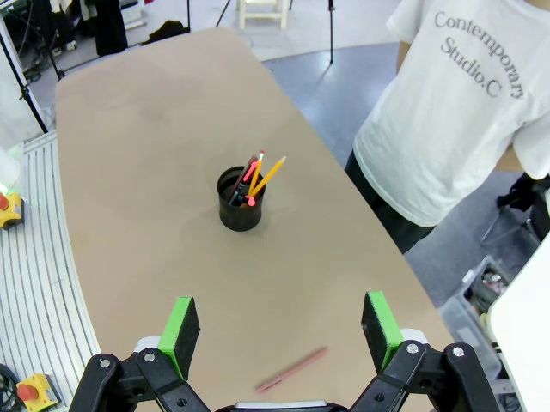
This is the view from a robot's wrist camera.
I need to know which of the point at 371,63 and the point at 458,197 is farther from the camera.
=> the point at 371,63
Is the point at 87,245 out past 300 mm from the camera? Answer yes or no.
=> yes
For the point at 11,223 and the point at 477,347, which is farther from the camera?
=> the point at 477,347
Estimate depth: the point at 447,315. (Unit: millimetres)
=> 1358 mm
Can you measure the point at 371,63 to the point at 477,347 (millimetres)?
=> 2388 mm
Is the point at 214,172 in excess of 1000 mm from the lens? Answer yes or no.
=> no
